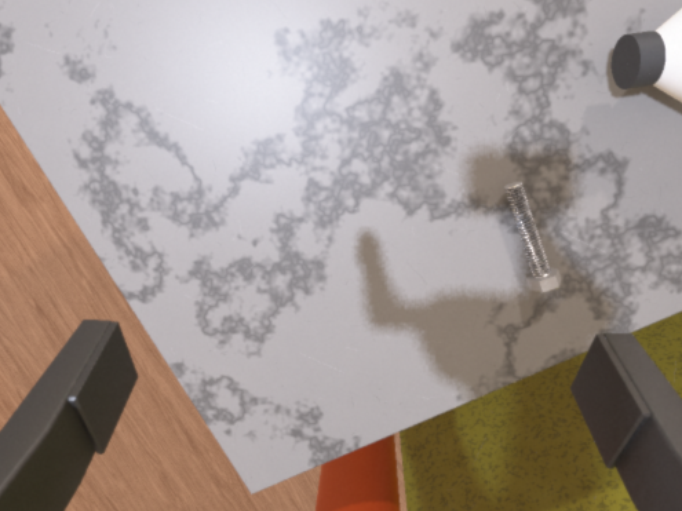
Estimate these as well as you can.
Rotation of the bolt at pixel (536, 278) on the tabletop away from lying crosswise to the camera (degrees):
69 degrees
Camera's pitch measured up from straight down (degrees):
17 degrees
